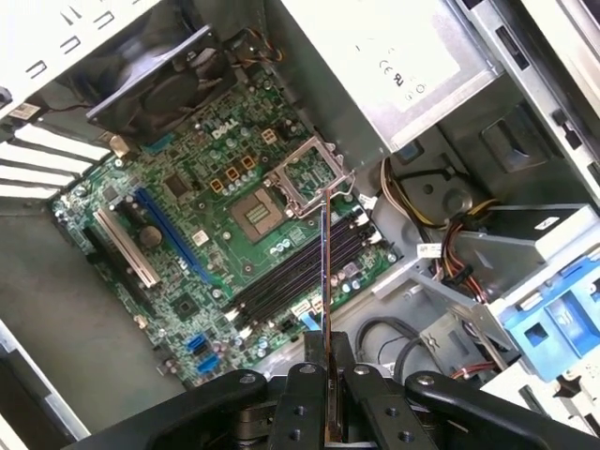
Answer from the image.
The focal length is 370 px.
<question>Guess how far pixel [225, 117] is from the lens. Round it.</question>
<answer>~14 in.</answer>
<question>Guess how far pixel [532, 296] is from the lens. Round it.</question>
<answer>~8 in.</answer>
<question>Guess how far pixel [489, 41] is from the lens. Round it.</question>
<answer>~8 in.</answer>
